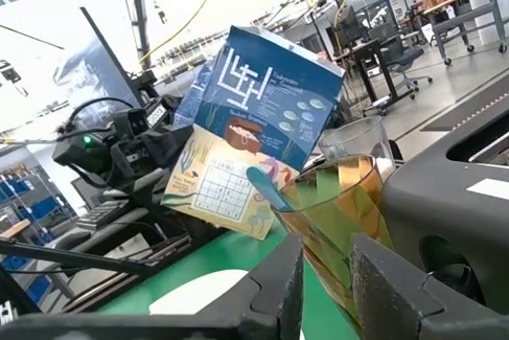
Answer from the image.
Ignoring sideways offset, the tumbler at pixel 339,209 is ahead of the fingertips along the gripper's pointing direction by 4.8 inches.
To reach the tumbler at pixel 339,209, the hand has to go right.
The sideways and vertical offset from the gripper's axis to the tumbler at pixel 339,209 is 0.9 inches to the right and 1.6 inches down.
